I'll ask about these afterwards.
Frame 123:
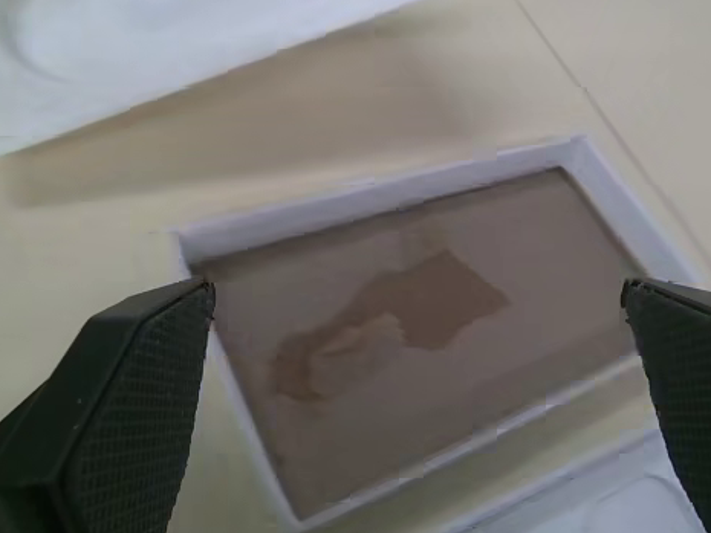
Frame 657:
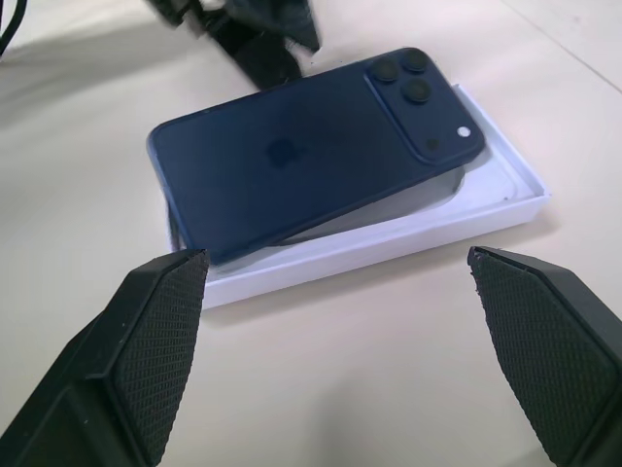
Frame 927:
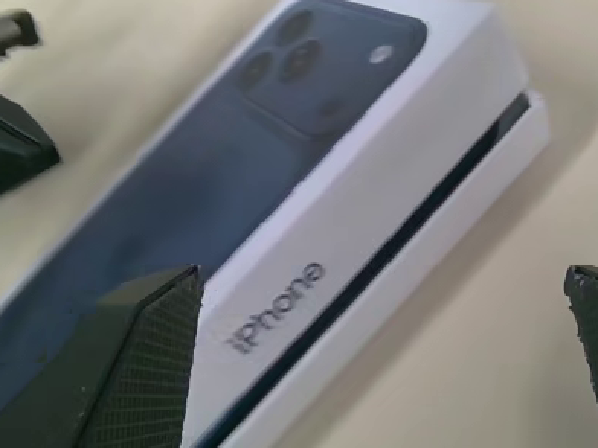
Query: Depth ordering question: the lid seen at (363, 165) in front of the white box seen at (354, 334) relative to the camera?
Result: Yes.
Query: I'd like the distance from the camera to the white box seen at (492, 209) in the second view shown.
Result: 7.0 inches.
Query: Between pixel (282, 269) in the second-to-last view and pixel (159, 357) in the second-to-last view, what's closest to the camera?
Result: Pixel (159, 357) in the second-to-last view.
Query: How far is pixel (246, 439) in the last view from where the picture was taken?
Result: 6.3 inches.
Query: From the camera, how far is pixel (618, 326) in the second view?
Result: 2.5 inches.
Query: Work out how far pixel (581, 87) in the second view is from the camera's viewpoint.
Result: 10.0 inches.
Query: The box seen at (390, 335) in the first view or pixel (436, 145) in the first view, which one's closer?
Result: The box seen at (390, 335) in the first view.
